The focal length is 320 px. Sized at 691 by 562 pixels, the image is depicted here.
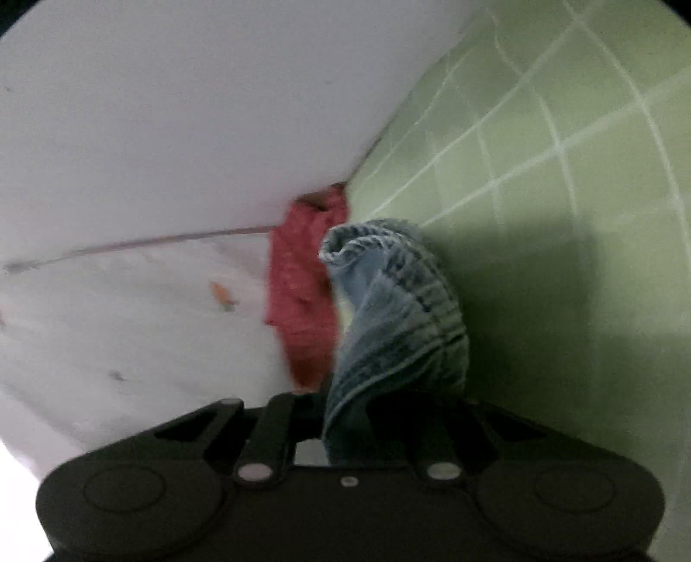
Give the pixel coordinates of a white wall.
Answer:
(172, 108)

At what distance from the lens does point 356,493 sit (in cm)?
4.9

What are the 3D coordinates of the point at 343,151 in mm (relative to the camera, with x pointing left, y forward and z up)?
(9, 320, 157)

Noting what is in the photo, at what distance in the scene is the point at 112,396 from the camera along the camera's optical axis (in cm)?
53.9

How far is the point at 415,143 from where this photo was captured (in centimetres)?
21.2

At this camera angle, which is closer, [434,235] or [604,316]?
[604,316]

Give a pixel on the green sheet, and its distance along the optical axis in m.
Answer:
[562,194], 0.097 m

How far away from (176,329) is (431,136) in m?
0.60

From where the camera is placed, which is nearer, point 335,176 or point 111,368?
point 335,176

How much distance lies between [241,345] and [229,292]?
110mm

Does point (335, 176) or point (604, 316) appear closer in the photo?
point (604, 316)

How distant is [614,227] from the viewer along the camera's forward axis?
0.250 ft

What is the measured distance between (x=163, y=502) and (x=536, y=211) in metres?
0.15

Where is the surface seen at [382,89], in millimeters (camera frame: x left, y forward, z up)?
(-24, 213, 165)

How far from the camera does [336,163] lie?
34.6 cm

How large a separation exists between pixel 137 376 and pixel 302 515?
70.0 centimetres

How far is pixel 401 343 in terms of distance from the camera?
91 millimetres

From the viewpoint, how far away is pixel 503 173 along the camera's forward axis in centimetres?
12.9

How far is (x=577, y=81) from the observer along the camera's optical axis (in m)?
0.07
